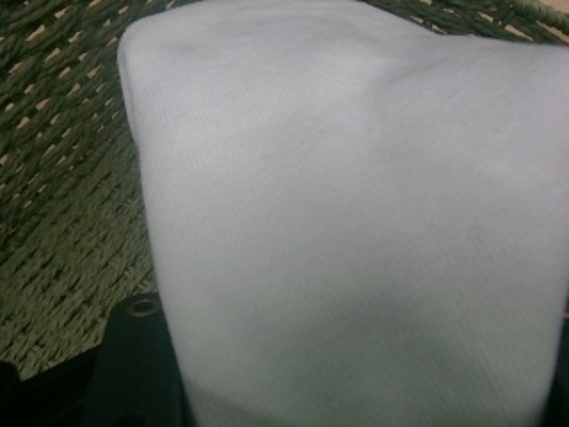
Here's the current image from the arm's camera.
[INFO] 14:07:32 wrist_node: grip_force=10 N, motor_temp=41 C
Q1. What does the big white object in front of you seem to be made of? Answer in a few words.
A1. Soft woven fabric

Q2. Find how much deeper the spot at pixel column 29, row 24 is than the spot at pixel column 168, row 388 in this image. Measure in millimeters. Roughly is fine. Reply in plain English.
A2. The depth gap between the spot at pixel column 168, row 388 and the farther spot at pixel column 29, row 24 is 76 mm.

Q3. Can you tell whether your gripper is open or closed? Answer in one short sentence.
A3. My gripper looks open, with its dark parts apart on either side of the white item.

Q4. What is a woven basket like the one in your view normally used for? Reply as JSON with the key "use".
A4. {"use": "holding and storing items"}

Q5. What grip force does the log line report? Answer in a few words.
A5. 10 N

